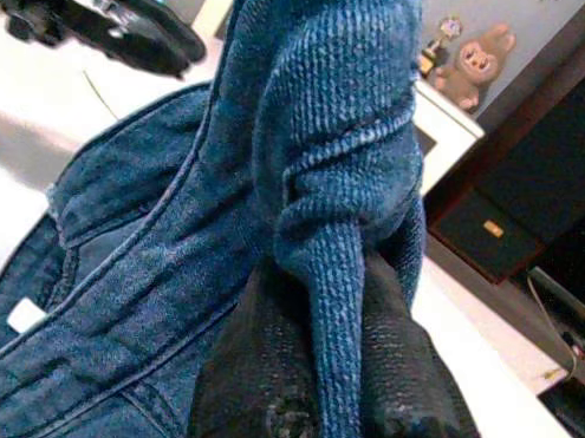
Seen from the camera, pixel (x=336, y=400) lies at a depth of 58 millimetres.
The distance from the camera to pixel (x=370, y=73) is 68 millimetres.
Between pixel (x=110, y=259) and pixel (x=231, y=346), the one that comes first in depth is pixel (x=231, y=346).
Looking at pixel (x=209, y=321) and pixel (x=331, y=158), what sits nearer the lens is pixel (x=331, y=158).
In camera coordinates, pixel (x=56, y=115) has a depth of 406 millimetres.
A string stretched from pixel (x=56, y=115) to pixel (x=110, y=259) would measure 335 millimetres.
